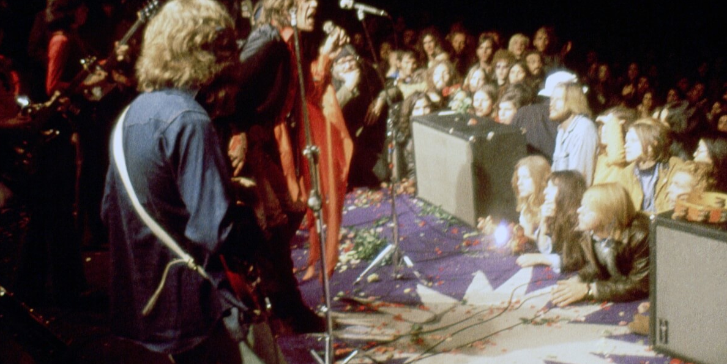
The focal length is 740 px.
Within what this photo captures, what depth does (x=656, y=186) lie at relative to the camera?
5.10m

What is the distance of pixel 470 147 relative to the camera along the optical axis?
19.9 ft

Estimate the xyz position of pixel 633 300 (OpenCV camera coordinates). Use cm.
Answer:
(164, 73, 464)

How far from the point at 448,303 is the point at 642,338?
1.19 m

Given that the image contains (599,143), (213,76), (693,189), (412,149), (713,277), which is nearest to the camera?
(213,76)

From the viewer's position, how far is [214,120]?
3.60 m

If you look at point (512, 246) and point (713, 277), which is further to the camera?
point (512, 246)

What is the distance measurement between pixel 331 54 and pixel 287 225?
3.27ft

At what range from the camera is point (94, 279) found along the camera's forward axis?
208 inches

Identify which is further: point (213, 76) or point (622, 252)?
point (622, 252)

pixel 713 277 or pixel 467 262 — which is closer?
pixel 713 277

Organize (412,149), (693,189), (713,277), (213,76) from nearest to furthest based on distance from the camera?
1. (213,76)
2. (713,277)
3. (693,189)
4. (412,149)

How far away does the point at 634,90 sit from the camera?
27.1 ft

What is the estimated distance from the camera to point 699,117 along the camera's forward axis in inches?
240

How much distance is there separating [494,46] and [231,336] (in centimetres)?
652

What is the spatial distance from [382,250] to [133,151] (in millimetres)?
3660

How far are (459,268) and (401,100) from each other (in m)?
2.76

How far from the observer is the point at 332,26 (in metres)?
4.25

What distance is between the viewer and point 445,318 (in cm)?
457

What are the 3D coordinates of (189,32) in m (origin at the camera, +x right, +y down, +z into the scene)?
(-0.53, -0.46, 2.22)

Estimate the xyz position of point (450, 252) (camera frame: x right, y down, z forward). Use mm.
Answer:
(668, 549, 5787)

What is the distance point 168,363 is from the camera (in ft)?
13.1

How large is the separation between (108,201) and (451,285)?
323 centimetres
